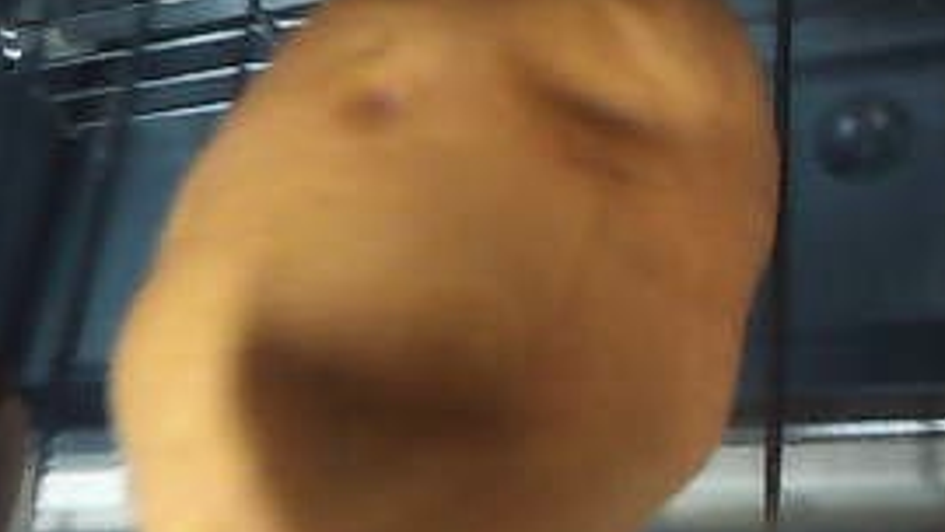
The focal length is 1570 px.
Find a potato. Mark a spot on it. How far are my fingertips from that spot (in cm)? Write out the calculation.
Where the fingertips would meet: at (580, 400), depth ≈ 13.4 cm
Potato: at (439, 313), depth ≈ 14.9 cm
Forward = object depth - fingertip depth = 14.9 - 13.4 = 1.5 cm
Right of the fingertips ≈ -1.3 cm
Down from the fingertips ≈ -0.5 cm
Straight-line distance = √(forward² + right² + down²) = √(1.5² + (-1.3)² + (-0.5)²) = 2.0 cm
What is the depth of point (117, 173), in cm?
33.5
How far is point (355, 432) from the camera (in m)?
0.145
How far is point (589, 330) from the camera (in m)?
0.152
